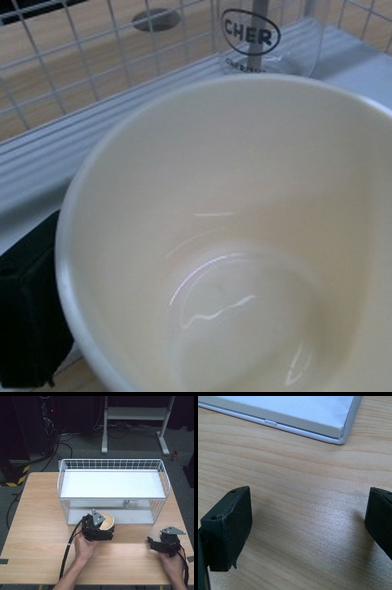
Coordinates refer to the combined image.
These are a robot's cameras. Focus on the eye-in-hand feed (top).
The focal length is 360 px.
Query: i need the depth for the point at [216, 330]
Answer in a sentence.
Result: Its depth is about 4.5 inches.
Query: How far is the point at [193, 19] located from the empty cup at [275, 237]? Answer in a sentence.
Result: I get 12.0 inches.
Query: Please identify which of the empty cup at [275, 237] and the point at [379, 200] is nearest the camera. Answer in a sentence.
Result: The point at [379, 200] sits closer.
